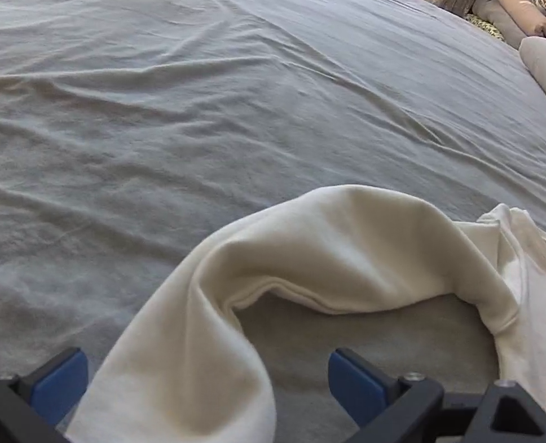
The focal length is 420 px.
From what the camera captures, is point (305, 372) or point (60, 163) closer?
point (305, 372)

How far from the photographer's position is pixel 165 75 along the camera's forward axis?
360 mm

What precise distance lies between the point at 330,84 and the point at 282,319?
0.315 meters

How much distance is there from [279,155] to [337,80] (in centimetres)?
18.8

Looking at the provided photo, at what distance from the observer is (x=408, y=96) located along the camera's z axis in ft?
1.675

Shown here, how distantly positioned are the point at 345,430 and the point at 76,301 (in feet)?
0.483

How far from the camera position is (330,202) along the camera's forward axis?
24.6cm

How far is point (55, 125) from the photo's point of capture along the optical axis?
27.6 cm

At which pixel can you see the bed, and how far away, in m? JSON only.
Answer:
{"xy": [183, 54], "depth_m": 0.404}

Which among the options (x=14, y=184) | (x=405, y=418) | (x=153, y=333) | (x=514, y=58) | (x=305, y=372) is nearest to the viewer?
(x=405, y=418)

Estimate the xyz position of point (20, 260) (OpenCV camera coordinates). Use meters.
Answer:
(-0.133, 0.019, 0.195)

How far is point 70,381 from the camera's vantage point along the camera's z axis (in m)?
0.112

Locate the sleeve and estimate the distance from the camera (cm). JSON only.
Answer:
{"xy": [324, 240], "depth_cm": 22.5}

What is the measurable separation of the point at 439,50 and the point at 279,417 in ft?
2.649

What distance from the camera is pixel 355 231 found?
0.250 metres

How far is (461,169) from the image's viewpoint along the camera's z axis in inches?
16.65

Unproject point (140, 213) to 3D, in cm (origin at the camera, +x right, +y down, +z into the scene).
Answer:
(-7.9, -0.5, 24.4)

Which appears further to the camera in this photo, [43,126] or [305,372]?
[43,126]

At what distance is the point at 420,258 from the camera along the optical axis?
270 millimetres
